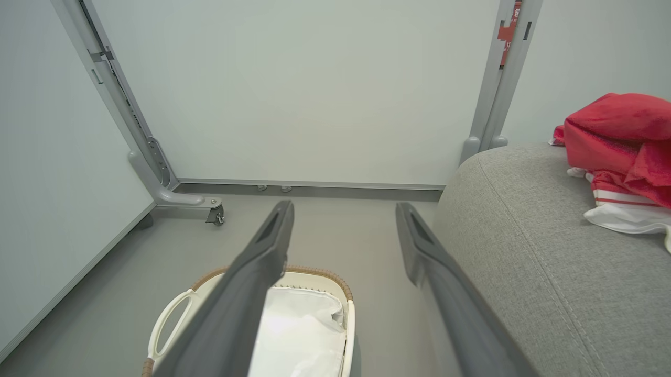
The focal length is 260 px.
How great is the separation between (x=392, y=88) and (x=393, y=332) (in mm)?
567

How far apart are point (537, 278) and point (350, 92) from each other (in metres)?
0.577

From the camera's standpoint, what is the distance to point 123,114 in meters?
0.718

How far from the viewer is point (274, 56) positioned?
635 mm

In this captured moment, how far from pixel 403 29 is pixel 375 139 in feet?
0.862

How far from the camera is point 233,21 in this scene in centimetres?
59.9

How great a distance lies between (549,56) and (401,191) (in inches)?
19.94

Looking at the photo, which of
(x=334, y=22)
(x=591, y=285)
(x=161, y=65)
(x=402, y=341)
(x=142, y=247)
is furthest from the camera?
(x=142, y=247)

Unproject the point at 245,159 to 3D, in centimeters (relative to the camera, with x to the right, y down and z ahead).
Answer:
(-29.6, -15.5, 83.1)

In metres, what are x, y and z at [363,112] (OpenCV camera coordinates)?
(0.072, -0.255, 0.685)

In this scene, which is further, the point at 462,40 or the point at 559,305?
the point at 462,40

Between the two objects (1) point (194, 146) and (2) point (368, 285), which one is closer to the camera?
(2) point (368, 285)

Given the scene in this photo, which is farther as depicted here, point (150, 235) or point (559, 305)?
point (150, 235)

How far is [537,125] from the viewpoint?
25.11 inches

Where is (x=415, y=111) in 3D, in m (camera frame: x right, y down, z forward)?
(0.207, -0.249, 0.665)

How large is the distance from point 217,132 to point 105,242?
1.393 feet

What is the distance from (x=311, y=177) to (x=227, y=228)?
1.037 ft

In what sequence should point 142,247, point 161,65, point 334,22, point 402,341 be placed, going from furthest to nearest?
point 142,247 → point 161,65 → point 334,22 → point 402,341

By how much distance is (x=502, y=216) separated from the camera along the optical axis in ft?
1.022

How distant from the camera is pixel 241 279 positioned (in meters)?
0.071

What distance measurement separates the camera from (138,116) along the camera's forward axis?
2.563ft

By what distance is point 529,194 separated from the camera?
1.012 ft

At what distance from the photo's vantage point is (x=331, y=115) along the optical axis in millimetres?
704
